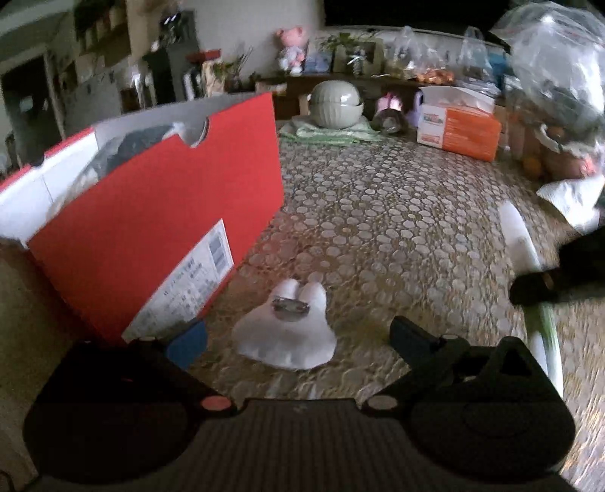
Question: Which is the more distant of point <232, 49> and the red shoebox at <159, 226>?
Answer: point <232, 49>

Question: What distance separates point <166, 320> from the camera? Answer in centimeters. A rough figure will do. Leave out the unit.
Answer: 13

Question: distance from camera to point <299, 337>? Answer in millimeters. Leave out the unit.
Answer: 127

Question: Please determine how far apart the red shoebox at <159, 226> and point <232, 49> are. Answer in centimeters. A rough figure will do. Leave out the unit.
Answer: 245

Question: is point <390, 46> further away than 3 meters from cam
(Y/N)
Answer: N

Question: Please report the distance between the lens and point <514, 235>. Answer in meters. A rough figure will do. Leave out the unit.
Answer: 0.13

